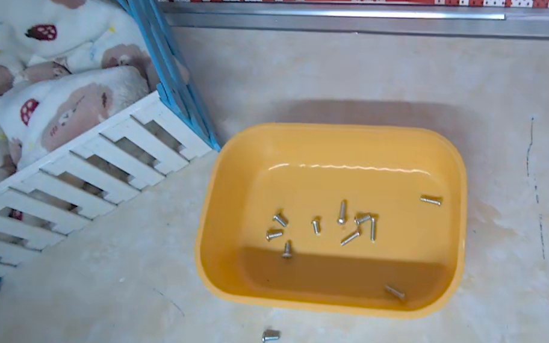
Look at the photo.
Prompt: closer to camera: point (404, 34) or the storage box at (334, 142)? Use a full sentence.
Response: Out of point (404, 34) and the storage box at (334, 142), closest to the camera is the storage box at (334, 142).

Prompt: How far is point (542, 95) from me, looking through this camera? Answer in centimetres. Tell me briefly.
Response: Looking through the camera, point (542, 95) is about 39.7 centimetres away.

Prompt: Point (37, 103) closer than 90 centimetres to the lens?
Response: Yep.

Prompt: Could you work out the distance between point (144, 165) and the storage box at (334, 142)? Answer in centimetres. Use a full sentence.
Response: The straight-line distance between point (144, 165) and the storage box at (334, 142) is 21.4 centimetres.

